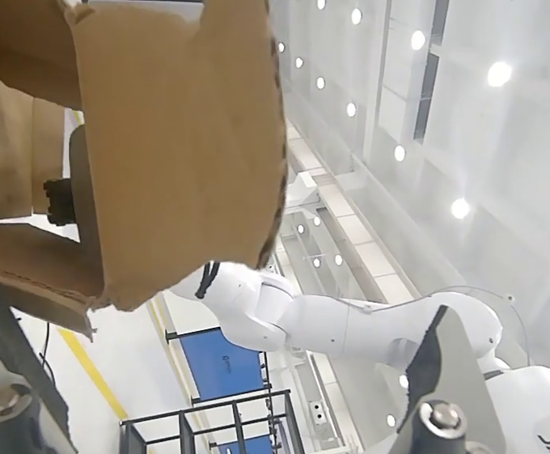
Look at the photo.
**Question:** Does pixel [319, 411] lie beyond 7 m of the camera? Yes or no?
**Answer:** no

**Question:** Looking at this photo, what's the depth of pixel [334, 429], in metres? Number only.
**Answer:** 5.0

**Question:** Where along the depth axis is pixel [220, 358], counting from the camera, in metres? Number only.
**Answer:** 4.5

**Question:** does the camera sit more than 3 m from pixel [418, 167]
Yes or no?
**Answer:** yes

